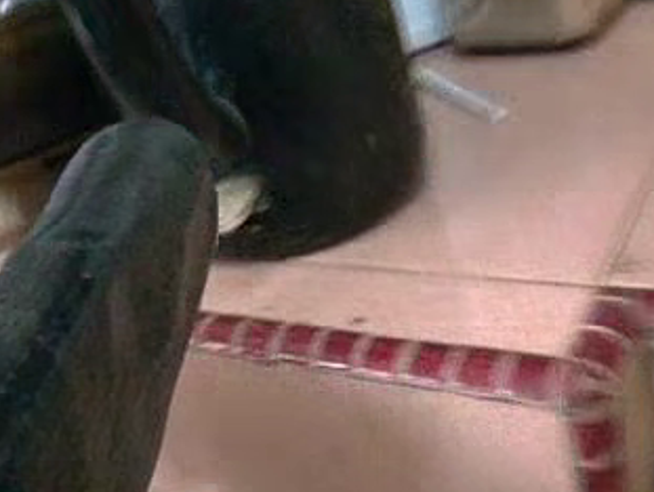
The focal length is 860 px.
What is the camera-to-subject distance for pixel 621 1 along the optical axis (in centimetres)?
58.1

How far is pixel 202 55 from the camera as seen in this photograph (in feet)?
1.135

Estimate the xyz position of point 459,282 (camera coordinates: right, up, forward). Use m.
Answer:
(0.055, -0.015, 0.347)

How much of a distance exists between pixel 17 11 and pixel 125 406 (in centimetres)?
38.5

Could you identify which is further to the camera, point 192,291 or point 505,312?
point 505,312

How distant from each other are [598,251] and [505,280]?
0.133 feet

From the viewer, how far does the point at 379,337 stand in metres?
0.330

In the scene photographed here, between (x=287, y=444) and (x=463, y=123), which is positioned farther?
(x=463, y=123)

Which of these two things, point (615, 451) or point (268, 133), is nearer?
point (615, 451)

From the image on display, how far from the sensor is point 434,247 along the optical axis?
0.375m

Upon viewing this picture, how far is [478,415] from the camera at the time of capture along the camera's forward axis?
29.9 centimetres

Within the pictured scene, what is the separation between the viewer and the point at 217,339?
0.369 m

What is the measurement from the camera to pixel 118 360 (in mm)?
76

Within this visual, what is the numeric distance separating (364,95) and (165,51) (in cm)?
10.6

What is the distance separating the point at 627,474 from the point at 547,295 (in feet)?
0.228

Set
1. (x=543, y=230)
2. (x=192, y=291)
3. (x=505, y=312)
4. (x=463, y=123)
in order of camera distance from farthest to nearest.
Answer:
1. (x=463, y=123)
2. (x=543, y=230)
3. (x=505, y=312)
4. (x=192, y=291)

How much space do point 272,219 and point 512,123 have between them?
0.539 feet

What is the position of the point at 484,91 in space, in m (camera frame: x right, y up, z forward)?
(0.100, 0.097, 0.521)

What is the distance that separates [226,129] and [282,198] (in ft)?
0.145

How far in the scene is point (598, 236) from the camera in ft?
1.139

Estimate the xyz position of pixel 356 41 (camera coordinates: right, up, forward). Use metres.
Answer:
(0.014, 0.092, 0.375)

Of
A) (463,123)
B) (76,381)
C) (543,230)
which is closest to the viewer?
(76,381)

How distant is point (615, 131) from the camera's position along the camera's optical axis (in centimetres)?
42.5
